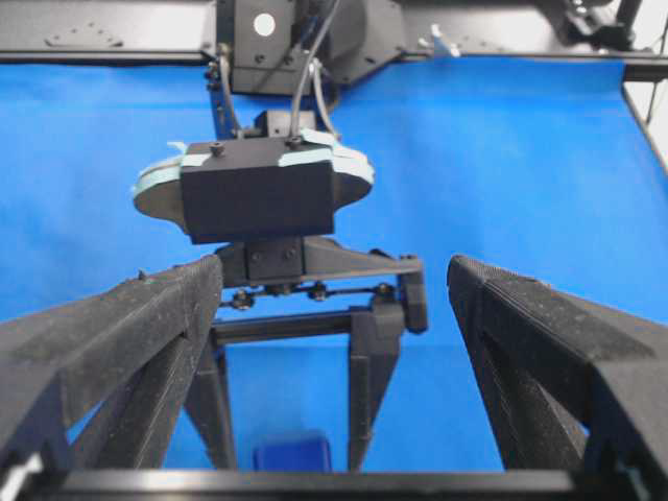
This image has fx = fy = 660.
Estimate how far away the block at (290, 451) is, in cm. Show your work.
Real size ~ 4.1 cm
Edge pixels: (253, 451), (330, 451)
Size in pixels = 330 - 253 = 77 px
Distance from the camera = focal length * real size / size in pixels = 660 * 4.1 / 77 = 35.1 cm
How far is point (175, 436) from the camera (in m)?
0.402
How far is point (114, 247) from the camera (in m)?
0.502
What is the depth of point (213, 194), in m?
0.244
